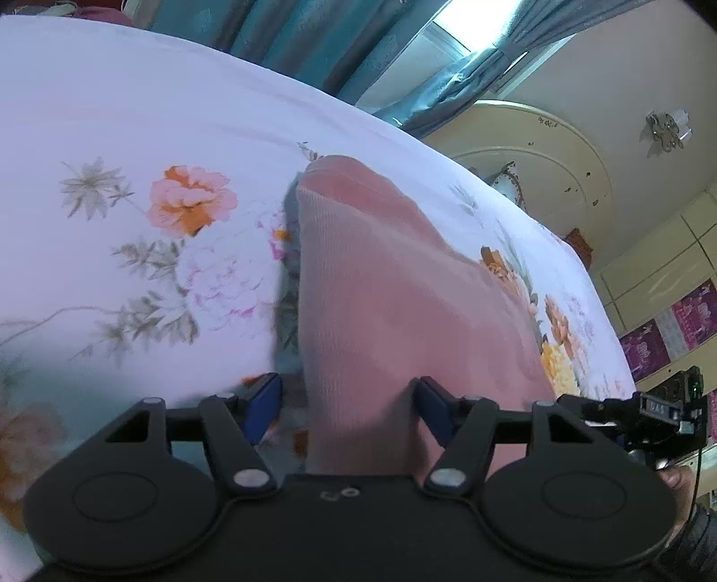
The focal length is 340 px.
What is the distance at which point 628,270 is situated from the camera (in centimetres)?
206.5

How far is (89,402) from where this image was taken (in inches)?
4.01

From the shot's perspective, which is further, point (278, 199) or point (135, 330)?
point (278, 199)

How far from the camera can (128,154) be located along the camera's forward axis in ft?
0.547

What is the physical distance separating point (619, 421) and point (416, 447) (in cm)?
20.3

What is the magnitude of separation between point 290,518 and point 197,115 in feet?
0.932

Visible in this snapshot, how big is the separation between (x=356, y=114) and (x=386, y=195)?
0.219m

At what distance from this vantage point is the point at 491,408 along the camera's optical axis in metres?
0.094

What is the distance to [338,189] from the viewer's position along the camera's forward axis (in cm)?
22.4

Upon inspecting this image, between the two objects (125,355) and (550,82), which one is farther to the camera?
(550,82)

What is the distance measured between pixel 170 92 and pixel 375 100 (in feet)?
3.836

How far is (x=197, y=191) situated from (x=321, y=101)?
0.256 metres

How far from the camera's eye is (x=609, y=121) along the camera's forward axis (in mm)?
1180

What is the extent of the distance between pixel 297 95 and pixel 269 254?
0.254m

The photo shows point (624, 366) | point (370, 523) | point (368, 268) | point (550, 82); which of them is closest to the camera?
point (370, 523)

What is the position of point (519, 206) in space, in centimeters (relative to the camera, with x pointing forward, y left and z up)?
(143.5, -82.6, 48.3)

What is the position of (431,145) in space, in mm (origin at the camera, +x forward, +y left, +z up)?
(1333, -357, 711)

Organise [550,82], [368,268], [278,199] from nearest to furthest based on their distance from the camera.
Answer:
[368,268], [278,199], [550,82]

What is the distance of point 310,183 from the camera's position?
221 millimetres

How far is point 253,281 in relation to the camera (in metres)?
0.182

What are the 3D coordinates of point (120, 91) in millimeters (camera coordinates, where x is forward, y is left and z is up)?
(182, 191, 177)

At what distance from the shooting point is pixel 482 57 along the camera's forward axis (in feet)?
3.130

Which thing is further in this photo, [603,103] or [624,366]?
[603,103]
